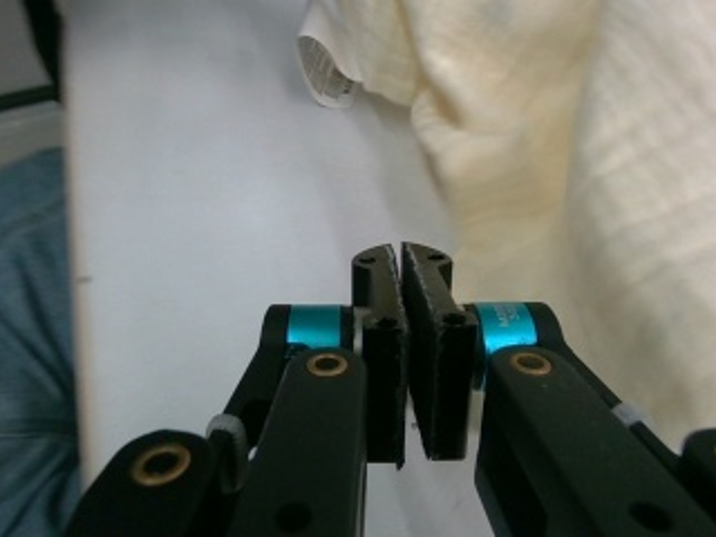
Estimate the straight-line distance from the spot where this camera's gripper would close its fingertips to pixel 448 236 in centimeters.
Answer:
8.0

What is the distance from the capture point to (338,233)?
0.621 ft

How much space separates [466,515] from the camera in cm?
13.3

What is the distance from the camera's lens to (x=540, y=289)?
170 millimetres

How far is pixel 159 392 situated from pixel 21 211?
225mm

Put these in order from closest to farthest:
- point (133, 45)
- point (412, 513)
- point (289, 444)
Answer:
point (289, 444), point (412, 513), point (133, 45)

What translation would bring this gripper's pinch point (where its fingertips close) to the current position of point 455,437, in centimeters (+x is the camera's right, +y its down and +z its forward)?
(1.1, 2.2, -2.9)

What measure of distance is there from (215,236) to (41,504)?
16.8cm

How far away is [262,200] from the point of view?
0.202 m

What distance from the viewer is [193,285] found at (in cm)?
18.1

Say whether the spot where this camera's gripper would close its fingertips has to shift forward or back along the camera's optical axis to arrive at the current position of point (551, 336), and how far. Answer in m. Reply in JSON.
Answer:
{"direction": "back", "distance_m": 0.031}

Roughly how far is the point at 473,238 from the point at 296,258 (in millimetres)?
67

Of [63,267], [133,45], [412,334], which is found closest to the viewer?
[412,334]

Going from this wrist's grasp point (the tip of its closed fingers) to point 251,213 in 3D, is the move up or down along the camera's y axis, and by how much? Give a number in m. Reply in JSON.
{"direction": "up", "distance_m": 0.029}

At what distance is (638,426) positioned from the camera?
64mm

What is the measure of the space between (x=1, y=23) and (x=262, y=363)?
191.8 cm

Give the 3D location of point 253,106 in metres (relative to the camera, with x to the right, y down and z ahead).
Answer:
(-0.051, -0.080, 0.237)

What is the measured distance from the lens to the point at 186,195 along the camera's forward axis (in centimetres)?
20.7

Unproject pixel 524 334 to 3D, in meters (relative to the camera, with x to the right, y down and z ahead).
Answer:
(0.028, 0.011, 0.081)

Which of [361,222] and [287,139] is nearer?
[361,222]

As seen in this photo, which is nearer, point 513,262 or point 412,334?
point 412,334

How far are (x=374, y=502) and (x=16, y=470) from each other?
0.210 m

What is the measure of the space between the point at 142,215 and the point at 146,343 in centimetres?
6.1

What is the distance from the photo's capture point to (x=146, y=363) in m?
0.165

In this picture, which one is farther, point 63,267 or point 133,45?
point 63,267

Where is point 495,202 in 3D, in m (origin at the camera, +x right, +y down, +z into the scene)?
(0.053, -0.025, 0.189)

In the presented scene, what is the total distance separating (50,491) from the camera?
24.2cm
